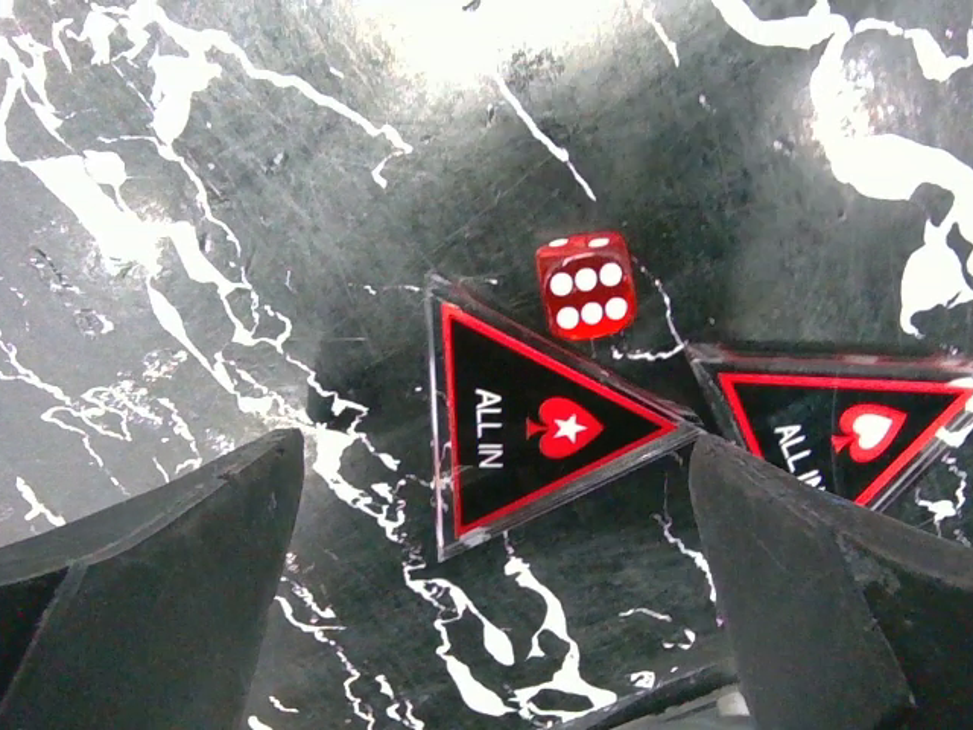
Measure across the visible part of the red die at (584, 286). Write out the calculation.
Actual size ~ 1.8 cm
Edges: (541, 293), (633, 279)
Size in the image = sqrt((633 - 541)**2 + (293 - 279)**2) = 93 px
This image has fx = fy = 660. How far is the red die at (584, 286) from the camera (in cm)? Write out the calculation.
Depth = focal length * actual size / size in the image = 660 * 1.8 / 93 = 12.8 cm
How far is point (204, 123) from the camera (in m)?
0.133
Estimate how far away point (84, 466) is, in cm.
16.4
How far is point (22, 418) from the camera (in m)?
0.160
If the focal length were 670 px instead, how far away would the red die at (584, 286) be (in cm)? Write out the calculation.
Depth = focal length * actual size / size in the image = 670 * 1.8 / 93 = 13.0 cm
